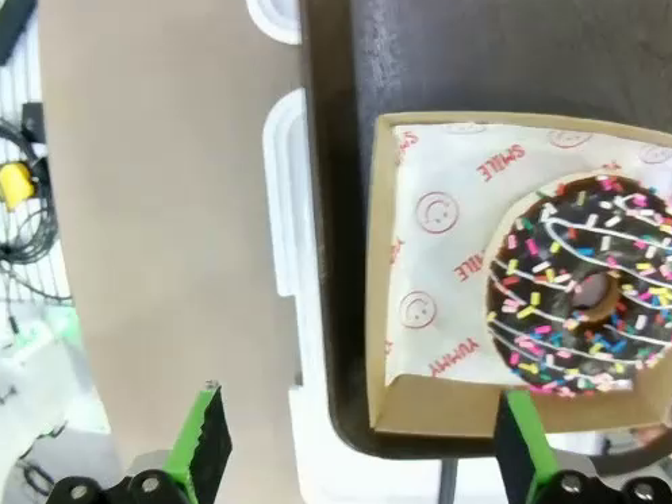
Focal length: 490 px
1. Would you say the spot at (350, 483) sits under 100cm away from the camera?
Yes
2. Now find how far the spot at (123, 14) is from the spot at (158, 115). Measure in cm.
The spot at (123, 14) lies at a distance from the spot at (158, 115) of about 11.0cm.
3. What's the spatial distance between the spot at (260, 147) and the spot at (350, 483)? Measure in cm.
The direct distance between the spot at (260, 147) and the spot at (350, 483) works out to 37.8cm.
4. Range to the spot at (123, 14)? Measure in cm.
From the look of it, the spot at (123, 14) is 39.9cm from the camera.
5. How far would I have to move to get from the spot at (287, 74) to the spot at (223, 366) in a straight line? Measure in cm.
In the real scene, the spot at (287, 74) and the spot at (223, 366) are separated by 30.1cm, point to point.
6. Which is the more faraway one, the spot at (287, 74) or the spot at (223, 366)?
For the spot at (287, 74) versus the spot at (223, 366), the deeper object is the spot at (223, 366).
